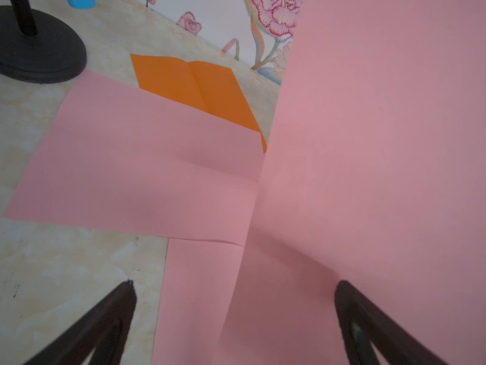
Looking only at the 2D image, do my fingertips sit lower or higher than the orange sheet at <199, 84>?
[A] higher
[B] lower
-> [B]
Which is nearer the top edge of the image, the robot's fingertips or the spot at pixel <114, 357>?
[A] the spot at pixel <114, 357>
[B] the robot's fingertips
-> [B]
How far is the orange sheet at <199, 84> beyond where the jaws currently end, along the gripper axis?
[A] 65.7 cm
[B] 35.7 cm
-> [B]
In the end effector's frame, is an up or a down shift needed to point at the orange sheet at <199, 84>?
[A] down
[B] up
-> [B]
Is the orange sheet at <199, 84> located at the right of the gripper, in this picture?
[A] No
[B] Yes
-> [A]
